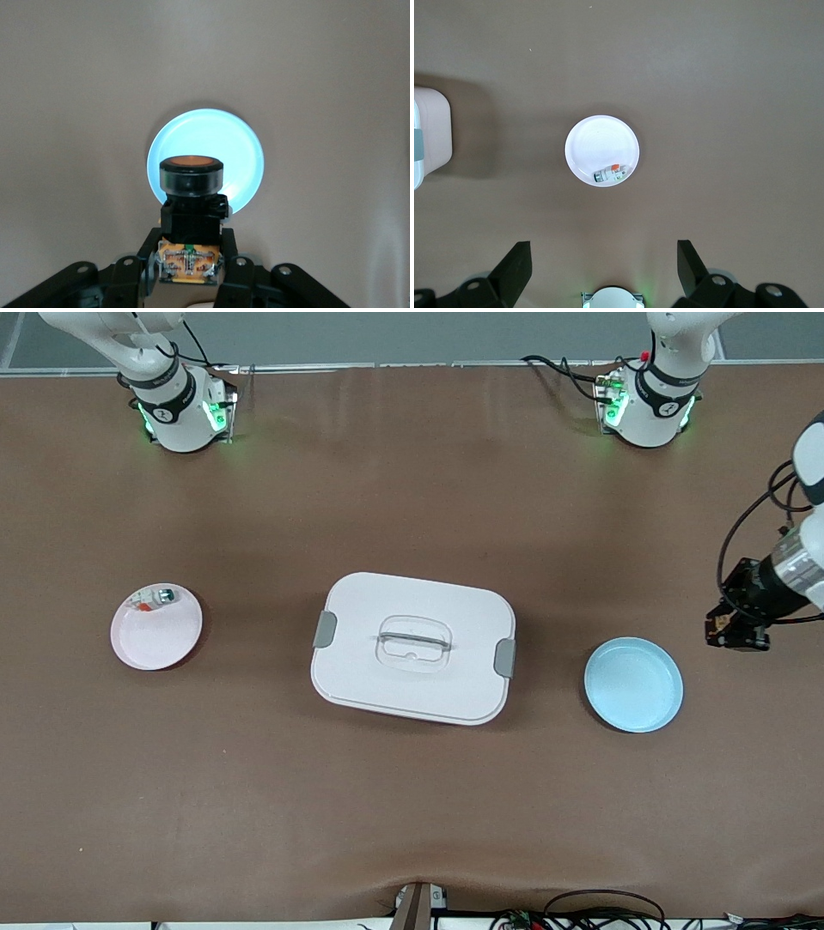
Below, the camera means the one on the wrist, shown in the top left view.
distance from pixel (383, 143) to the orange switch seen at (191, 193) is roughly 44.1 centimetres
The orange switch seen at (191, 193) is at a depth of 12.8 centimetres.
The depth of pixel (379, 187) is 45.2 centimetres.
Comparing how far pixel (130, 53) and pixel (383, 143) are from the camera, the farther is pixel (383, 143).
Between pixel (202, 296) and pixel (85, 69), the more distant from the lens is pixel (202, 296).
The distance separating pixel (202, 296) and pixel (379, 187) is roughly 39.1 centimetres.
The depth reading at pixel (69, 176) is 40.1 centimetres.
